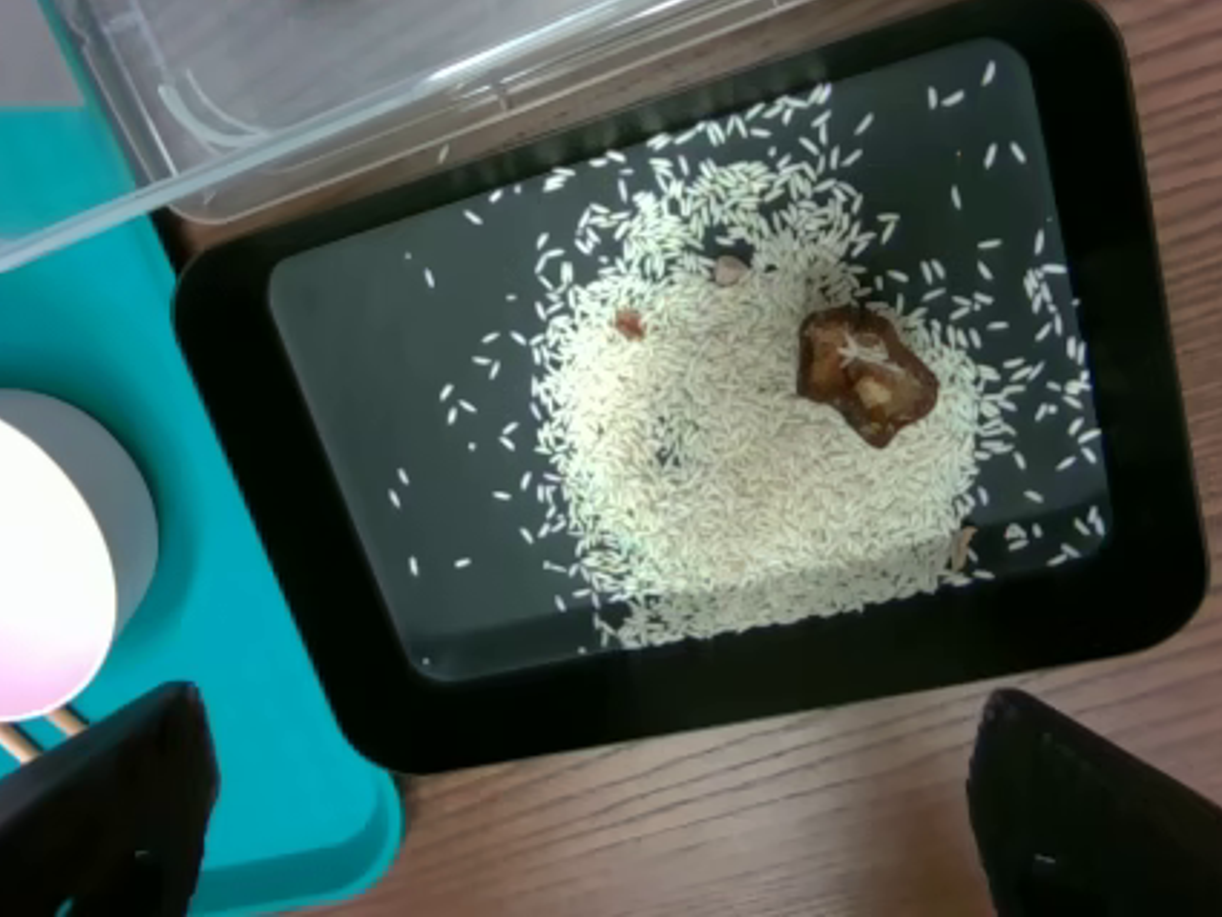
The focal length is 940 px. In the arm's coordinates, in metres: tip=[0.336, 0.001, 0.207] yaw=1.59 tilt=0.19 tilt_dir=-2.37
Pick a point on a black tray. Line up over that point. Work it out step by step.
Black tray: at (464, 711)
Where the gripper would land: (678, 318)
Offset right in the picture: about -0.073 m
Offset up in the picture: about -0.146 m
Picture right, in the arm's axes = (cos(yaw), sin(yaw)) = (cos(1.59), sin(1.59)) = (-0.019, 1.000)
Picture up, in the arm's axes = (-sin(yaw), cos(yaw)) = (-1.000, -0.019)
Move = offset right * picture right + offset up * picture up = -0.073 * (-0.019, 1.000) + (-0.146) * (-1.000, -0.019) = (0.147, -0.070) m
Target = tip + move = (0.336, 0.001) + (0.147, -0.070) = (0.483, -0.069) m
Distance to move = sqrt(0.147^2 + (-0.070)^2) = 0.163 m
Lined up to begin with (within 0.02 m)? 0.163 >= 0.02, so no
